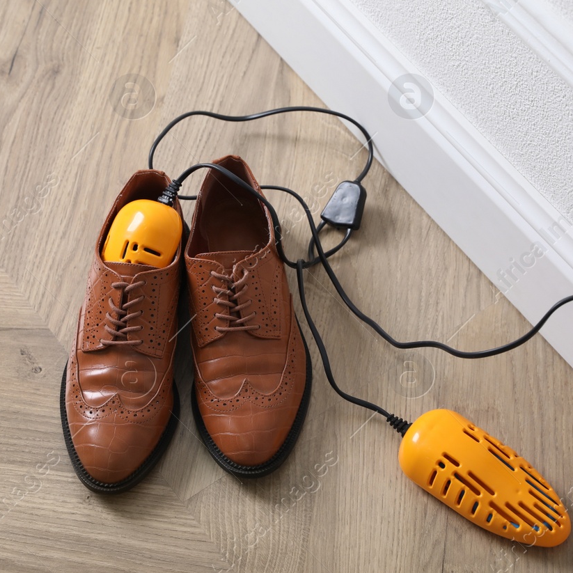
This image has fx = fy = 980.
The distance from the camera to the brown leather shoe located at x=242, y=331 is 0.866 meters.
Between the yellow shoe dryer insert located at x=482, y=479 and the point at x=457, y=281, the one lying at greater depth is the point at x=457, y=281.
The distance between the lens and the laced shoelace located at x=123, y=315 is 0.855 meters.
